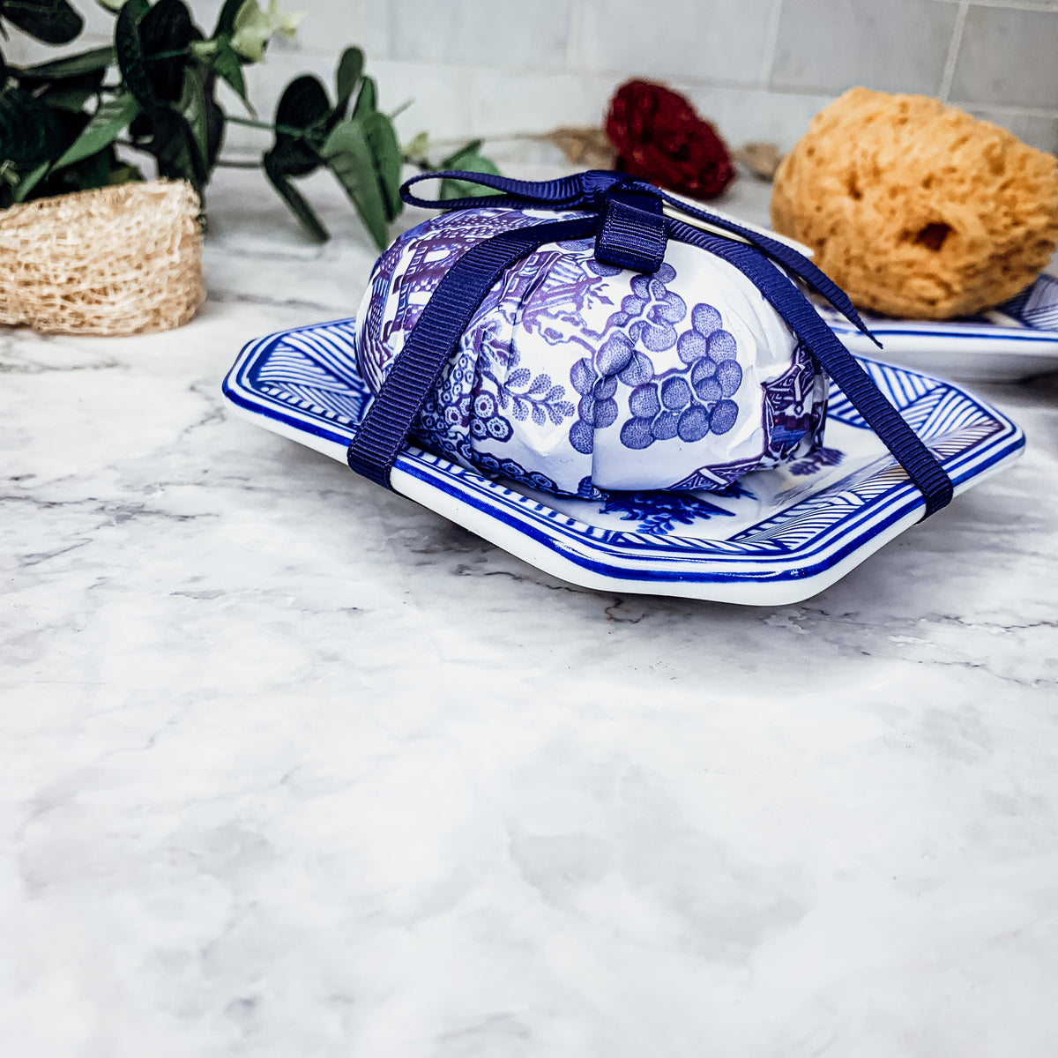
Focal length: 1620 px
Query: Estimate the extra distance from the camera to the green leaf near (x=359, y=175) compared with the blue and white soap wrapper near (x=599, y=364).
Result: 15.1 cm
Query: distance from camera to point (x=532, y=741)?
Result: 24.3 cm
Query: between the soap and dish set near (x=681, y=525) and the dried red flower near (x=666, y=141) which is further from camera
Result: The dried red flower
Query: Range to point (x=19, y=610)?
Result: 26.2 cm
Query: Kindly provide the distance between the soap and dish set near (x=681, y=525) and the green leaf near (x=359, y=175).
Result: 18.2 cm
